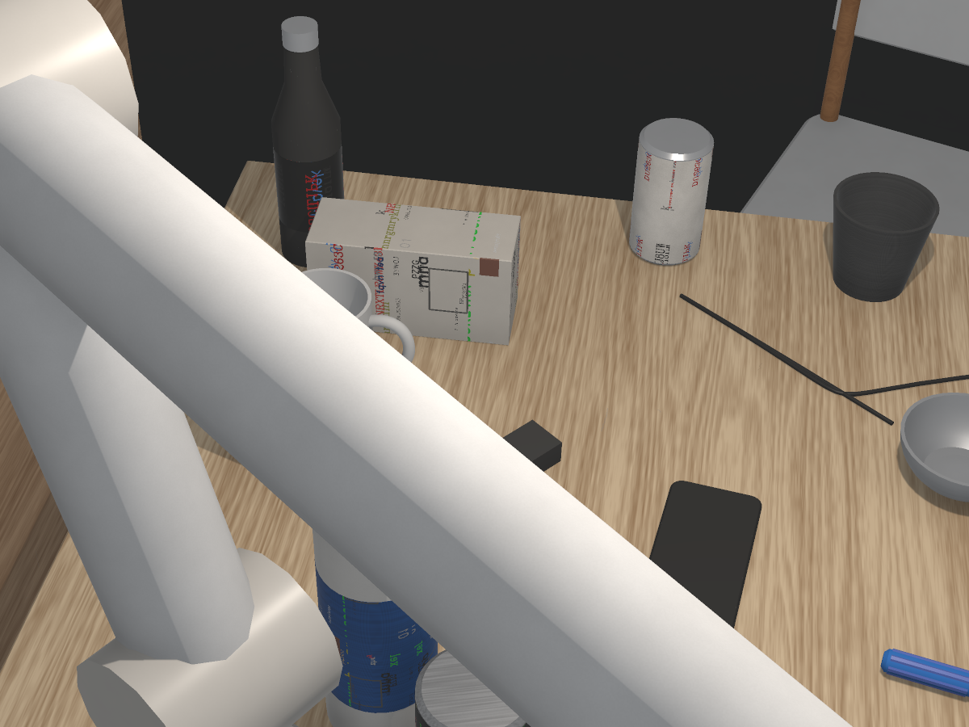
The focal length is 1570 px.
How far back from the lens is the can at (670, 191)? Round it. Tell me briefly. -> Approximately 139 centimeters.
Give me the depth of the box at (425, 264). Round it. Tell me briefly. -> The camera is 131 centimeters from the box at (425, 264).
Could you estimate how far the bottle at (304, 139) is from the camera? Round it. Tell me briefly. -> The depth is 134 centimeters.
